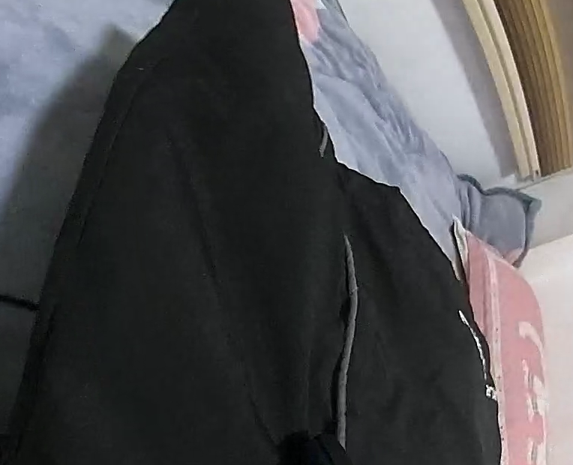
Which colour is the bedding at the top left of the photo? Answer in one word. Blue-grey
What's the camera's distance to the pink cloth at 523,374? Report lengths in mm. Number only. 783
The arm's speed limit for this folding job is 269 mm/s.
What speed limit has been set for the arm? 269 mm/s
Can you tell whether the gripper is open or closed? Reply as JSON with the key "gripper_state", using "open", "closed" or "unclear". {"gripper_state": "unclear"}
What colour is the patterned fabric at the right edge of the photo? It is pink with white markings.
